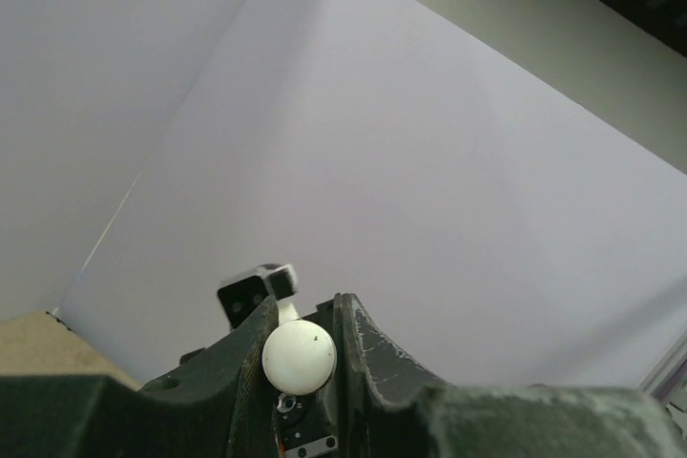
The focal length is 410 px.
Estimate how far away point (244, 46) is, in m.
0.809
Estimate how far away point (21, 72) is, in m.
0.519
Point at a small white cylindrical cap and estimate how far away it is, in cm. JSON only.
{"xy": [300, 355], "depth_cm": 10.9}
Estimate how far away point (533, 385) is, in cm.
76.2
